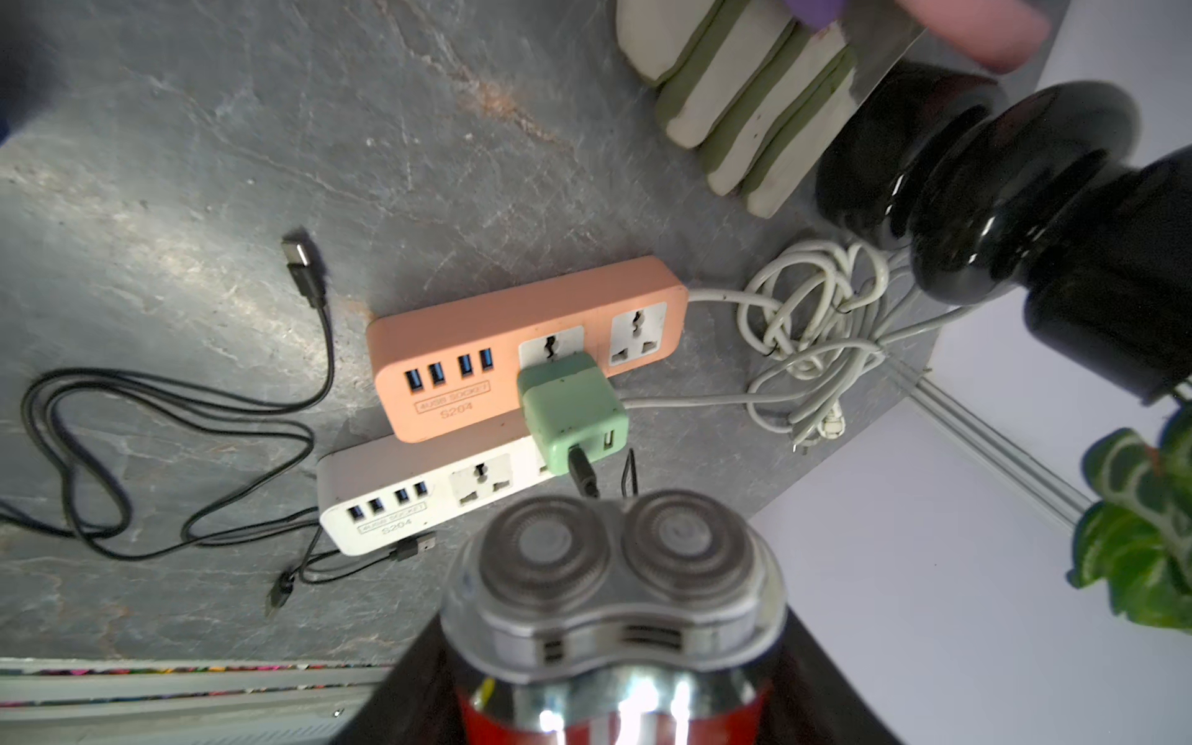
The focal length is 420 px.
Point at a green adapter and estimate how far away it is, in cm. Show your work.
Pixel: (573, 410)
Edge pixels: (552, 362), (594, 460)
Apparent size = sqrt((594 - 552)^2 + (460 - 362)^2) = 107 px
Actual size ≈ 4.9 cm
Depth = focal length * actual size / apparent size = 420 * 4.9 / 107 = 19.2 cm
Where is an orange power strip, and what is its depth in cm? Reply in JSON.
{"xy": [449, 355], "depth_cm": 17.8}
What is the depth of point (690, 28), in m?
0.162
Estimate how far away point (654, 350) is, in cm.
24.2
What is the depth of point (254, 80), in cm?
12.4
